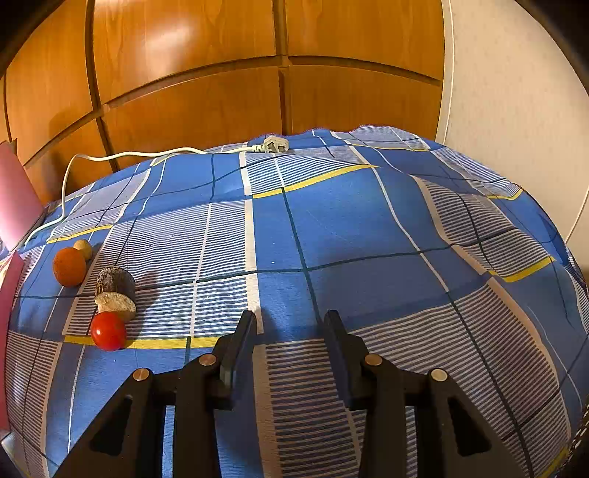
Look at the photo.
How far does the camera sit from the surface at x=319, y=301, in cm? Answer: 13.6cm
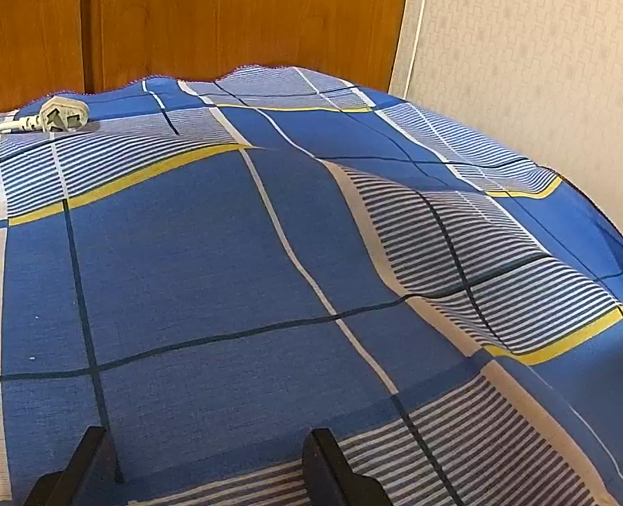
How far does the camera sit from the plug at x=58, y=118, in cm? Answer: 25.7cm
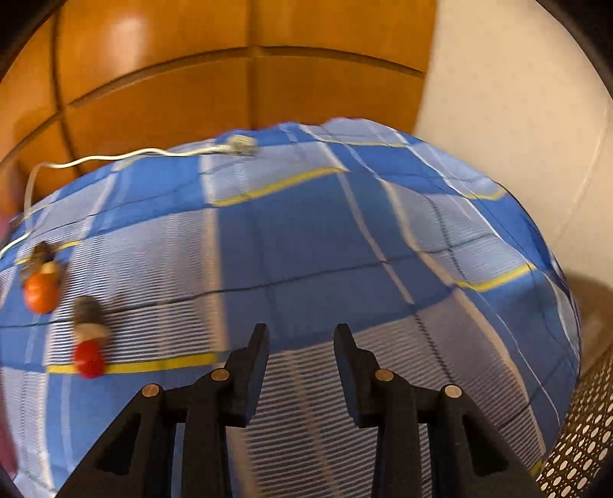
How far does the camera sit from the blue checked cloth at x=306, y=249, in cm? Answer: 18.9cm
